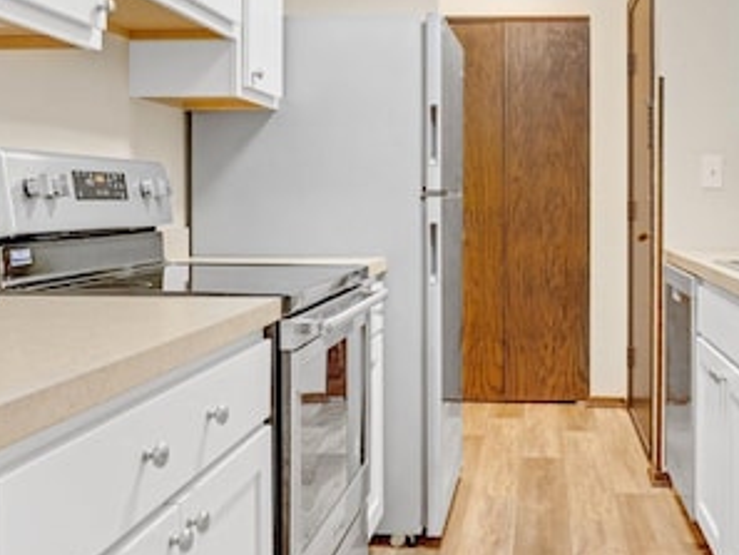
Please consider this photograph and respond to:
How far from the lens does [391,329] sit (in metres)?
2.92

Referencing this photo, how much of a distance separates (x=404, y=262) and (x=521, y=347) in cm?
226

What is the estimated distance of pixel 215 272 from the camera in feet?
7.53

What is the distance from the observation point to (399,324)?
2.92 metres

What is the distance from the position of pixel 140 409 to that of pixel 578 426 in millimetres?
3536

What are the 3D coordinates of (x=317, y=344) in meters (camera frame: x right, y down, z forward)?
(-0.10, 0.13, 1.94)

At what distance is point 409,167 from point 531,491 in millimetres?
1347

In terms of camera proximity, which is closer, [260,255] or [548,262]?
[260,255]

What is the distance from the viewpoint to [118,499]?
1.15 m

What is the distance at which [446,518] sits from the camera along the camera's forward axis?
3.17 metres

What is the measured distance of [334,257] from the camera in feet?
9.47

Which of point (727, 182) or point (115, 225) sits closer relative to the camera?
point (115, 225)

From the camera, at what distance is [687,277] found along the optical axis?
2.89 meters

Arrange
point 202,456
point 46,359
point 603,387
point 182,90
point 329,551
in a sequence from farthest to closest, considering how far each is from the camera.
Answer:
point 603,387 → point 182,90 → point 329,551 → point 202,456 → point 46,359

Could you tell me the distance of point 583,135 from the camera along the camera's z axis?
191 inches

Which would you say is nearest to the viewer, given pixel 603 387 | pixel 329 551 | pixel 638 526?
pixel 329 551

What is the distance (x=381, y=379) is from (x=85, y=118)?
111 centimetres

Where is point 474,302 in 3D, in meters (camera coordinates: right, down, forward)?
(0.56, 0.13, 5.06)

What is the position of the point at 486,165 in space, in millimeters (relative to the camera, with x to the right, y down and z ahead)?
(615, -588, 4970)

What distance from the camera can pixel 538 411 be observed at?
15.8 ft

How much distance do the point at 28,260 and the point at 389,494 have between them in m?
1.43

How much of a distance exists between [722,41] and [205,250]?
1943 mm
